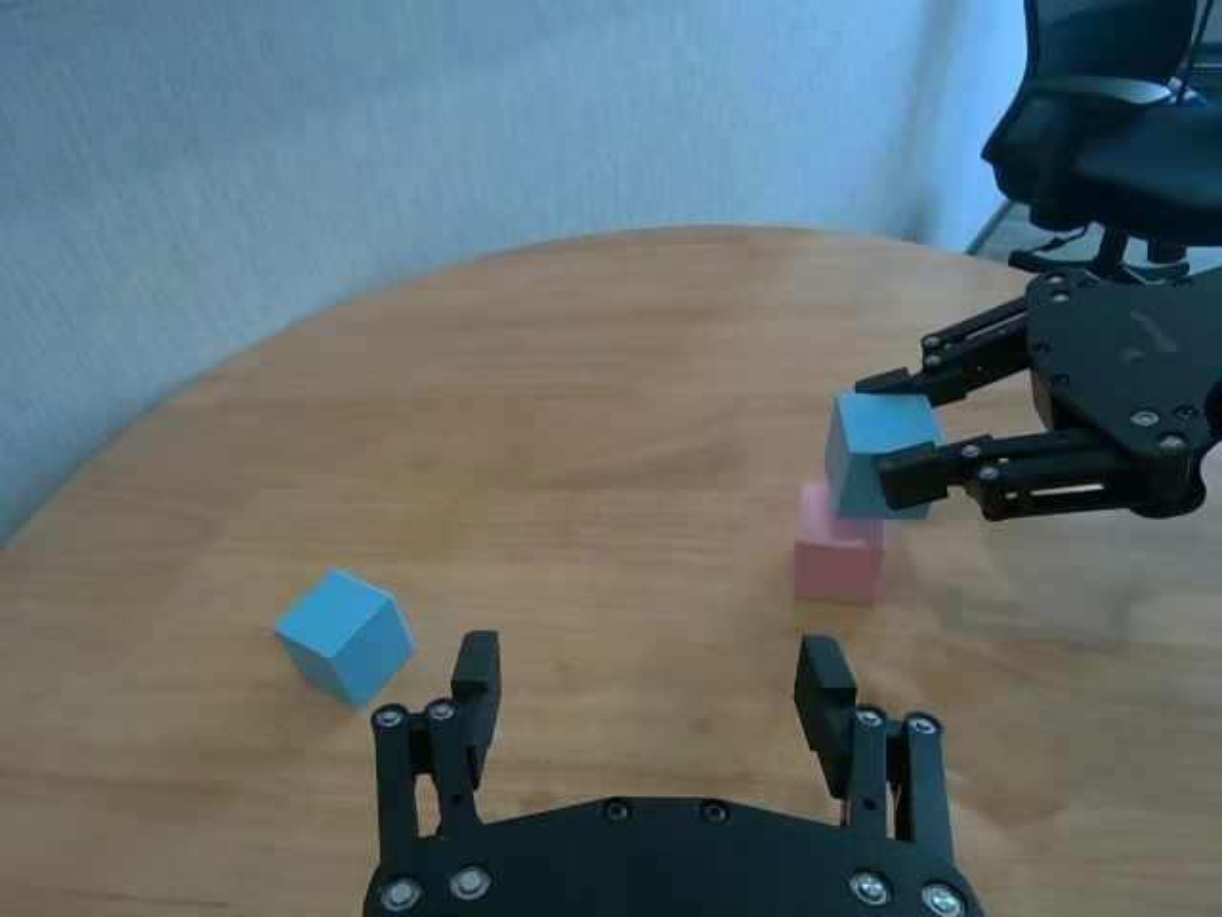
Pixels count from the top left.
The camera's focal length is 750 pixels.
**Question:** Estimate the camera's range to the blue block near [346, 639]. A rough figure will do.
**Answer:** 25 centimeters

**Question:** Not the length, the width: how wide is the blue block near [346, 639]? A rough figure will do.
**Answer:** 4 centimeters

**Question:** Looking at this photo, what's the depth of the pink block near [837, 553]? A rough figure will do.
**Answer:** 26 centimeters

